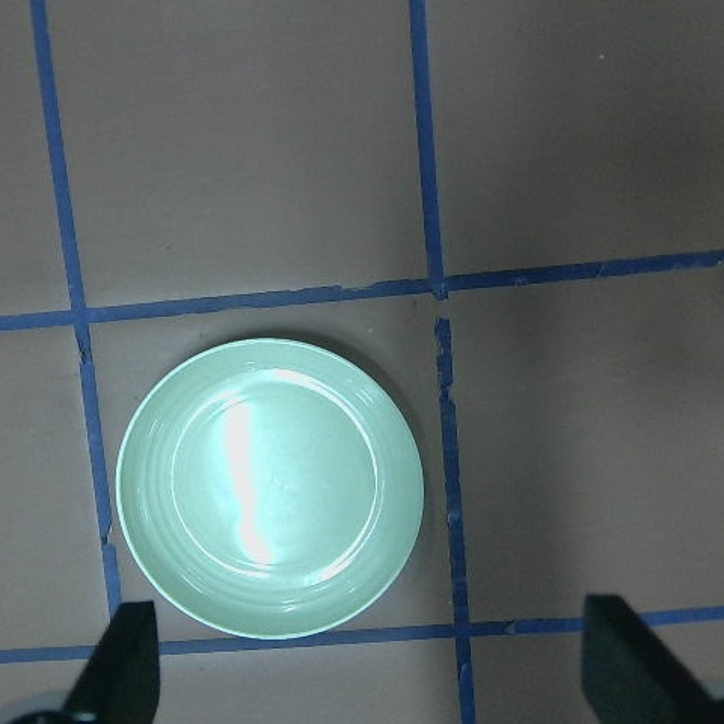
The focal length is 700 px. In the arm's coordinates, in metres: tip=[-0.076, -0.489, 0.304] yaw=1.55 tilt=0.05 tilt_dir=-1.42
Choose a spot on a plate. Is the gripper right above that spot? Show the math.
Plate: pixel (270, 475)
Where the gripper would land: (353, 397)
Gap right in the image ≈ -0.057 m
Gap up in the image ≈ -0.055 m
Image right, in the arm's axes = (cos(yaw), sin(yaw)) = (cos(1.55), sin(1.55)) = (0.021, 1.000)
Image up, in the arm's axes = (-sin(yaw), cos(yaw)) = (-1.000, 0.021)
Move = gap right * image right + gap up * image up = -0.057 * (0.021, 1.000) + (-0.055) * (-1.000, 0.021) = (0.054, -0.058) m
Goal = tip + move = (-0.076, -0.489) + (0.054, -0.058) = (-0.022, -0.547) m
Distance to move = sqrt(0.054^2 + (-0.058)^2) = 0.079 m
Lined up (within 0.02 m)? 0.079 >= 0.02, so no
